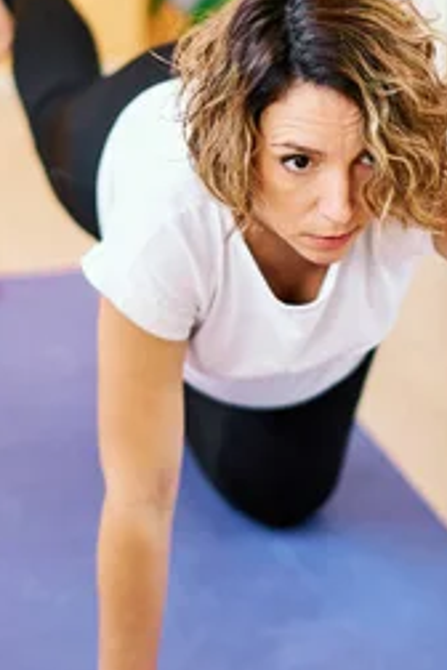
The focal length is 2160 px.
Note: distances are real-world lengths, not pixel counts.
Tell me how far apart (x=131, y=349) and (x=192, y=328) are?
141mm

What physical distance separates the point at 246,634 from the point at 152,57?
24.8 inches

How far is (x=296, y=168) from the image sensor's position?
1690mm

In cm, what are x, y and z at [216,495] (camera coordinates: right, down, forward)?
(-1, 20, 264)

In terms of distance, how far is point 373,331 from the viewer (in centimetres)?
214

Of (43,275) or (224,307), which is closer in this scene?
(224,307)

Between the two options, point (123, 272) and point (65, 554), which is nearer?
point (123, 272)

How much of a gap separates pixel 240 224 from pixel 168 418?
189 mm

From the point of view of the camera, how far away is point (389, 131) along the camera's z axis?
1.66 metres

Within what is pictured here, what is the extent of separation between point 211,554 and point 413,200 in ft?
2.84

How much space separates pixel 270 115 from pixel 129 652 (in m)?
0.57

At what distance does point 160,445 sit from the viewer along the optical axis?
75.3 inches

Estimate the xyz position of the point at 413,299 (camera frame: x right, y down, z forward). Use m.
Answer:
(0.28, -0.05, 3.19)

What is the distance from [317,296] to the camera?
2.05m

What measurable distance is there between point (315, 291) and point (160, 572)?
12.2 inches

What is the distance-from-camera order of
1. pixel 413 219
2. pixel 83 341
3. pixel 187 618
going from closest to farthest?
pixel 413 219 → pixel 187 618 → pixel 83 341

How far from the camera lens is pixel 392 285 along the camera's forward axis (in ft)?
6.80

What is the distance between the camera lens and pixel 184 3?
158 inches

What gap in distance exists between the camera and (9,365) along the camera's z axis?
3036 mm

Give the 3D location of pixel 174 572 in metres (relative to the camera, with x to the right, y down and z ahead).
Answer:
(-0.06, 0.27, 2.45)

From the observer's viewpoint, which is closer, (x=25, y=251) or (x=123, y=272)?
(x=123, y=272)

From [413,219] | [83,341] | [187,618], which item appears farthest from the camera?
[83,341]

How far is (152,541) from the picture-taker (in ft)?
6.35
